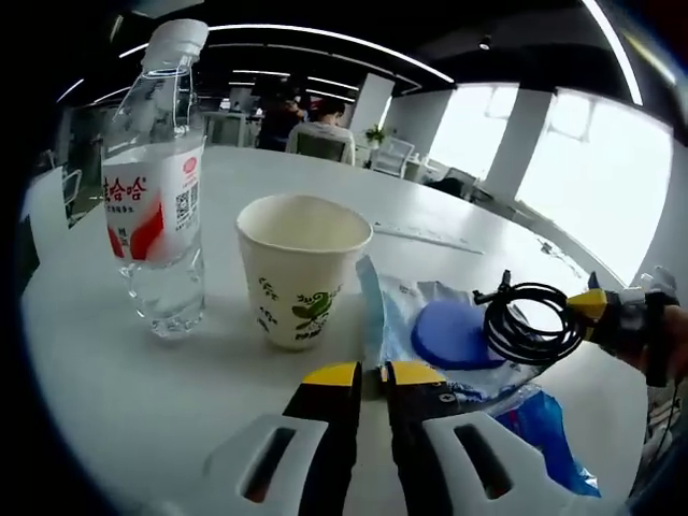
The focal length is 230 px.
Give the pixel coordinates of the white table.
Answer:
[130,375]

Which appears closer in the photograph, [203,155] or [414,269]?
[414,269]

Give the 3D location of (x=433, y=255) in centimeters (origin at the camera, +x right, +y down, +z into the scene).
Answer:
(9.9, -1.4, 32.7)

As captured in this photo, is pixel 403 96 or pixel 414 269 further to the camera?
pixel 403 96

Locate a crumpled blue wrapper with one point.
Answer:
(544, 439)

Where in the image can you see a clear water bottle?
[156,192]

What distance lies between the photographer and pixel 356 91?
14.655 ft

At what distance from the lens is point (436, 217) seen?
52.4 centimetres

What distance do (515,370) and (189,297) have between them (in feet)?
0.85

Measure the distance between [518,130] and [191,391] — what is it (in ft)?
11.22

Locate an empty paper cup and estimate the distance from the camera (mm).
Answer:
(302, 270), 93 mm

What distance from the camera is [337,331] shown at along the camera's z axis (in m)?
0.16

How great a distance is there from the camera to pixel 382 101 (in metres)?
4.39

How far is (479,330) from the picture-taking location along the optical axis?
18.7 centimetres

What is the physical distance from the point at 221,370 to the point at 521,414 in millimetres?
180

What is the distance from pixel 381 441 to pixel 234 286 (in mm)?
153

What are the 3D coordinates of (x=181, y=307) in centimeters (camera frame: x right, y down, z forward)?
(-11.0, 2.6, 10.0)

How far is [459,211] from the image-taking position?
713 mm

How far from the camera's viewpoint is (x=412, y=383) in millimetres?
87

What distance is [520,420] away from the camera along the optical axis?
0.09 m

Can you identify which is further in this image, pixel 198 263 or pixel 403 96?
pixel 403 96
